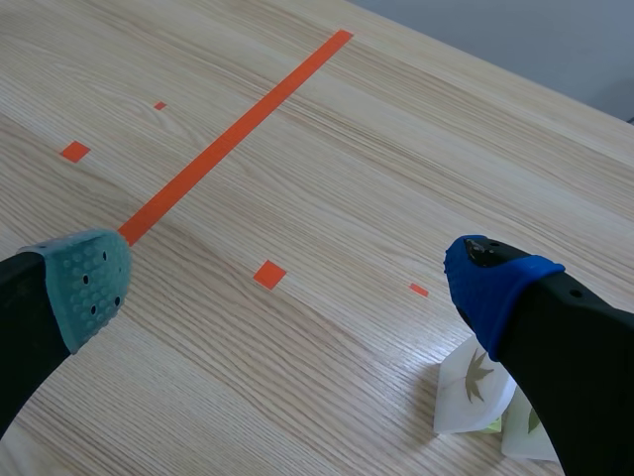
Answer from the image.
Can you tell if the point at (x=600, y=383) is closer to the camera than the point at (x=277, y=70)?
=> Yes
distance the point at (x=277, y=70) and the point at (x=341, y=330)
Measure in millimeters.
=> 298 millimetres
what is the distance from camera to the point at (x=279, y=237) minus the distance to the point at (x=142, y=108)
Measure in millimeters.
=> -56 millimetres
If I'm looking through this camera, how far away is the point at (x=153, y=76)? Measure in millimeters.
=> 407 millimetres
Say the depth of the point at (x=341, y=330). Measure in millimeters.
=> 293 millimetres
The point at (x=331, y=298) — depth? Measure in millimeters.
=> 304 millimetres
